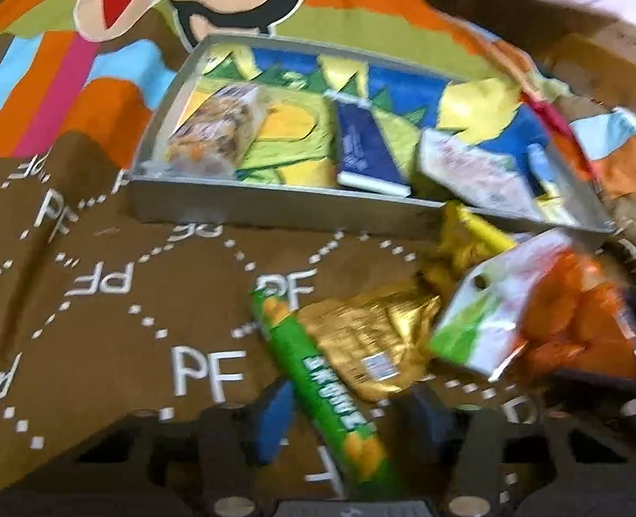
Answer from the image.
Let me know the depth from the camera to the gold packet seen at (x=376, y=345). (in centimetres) 18.4 centimetres.
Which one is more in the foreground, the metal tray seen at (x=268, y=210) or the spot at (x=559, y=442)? The spot at (x=559, y=442).
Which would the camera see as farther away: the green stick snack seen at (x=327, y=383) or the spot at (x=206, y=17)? The spot at (x=206, y=17).
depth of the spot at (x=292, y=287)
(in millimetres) 211 millimetres.
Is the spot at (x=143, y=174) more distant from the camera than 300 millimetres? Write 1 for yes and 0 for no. 0
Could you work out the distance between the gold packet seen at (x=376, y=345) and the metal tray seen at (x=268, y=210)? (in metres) 0.101 metres.
